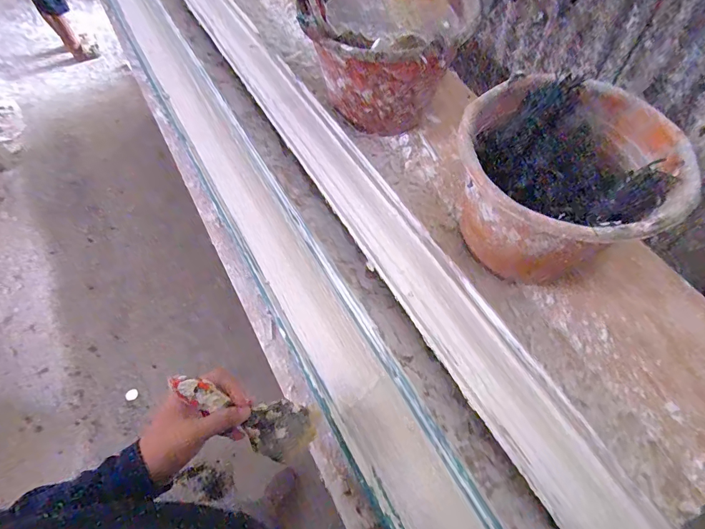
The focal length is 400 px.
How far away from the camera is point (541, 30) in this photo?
1.11 meters

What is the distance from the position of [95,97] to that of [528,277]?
238.2 cm

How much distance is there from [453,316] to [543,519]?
245 millimetres

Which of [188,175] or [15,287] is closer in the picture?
[188,175]

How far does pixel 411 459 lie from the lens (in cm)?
44.2

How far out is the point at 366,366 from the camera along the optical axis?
489 mm

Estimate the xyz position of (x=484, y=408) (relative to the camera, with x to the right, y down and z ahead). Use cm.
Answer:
(16.2, 17.7, 48.2)

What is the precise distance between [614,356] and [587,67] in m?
0.83

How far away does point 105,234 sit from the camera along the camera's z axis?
1.64 m

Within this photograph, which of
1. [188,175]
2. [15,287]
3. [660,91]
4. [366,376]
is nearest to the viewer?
[366,376]

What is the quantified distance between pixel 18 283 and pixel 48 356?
1.265 ft

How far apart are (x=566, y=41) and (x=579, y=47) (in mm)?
46

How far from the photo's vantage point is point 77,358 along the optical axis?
138.2 centimetres

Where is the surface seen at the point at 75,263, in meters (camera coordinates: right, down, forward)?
(-1.080, -0.002, 1.564)

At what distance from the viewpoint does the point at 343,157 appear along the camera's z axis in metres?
0.64

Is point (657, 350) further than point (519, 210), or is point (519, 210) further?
point (657, 350)

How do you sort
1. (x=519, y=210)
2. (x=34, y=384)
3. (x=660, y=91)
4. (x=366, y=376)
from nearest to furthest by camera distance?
(x=519, y=210) → (x=366, y=376) → (x=660, y=91) → (x=34, y=384)

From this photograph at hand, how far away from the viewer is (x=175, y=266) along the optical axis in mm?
1598

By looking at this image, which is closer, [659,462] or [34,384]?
[659,462]

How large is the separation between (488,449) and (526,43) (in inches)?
45.98

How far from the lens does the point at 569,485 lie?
417mm

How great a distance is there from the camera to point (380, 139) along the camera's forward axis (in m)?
0.74

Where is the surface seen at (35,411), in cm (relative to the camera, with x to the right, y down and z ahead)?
(-104.2, 48.5, 131.4)
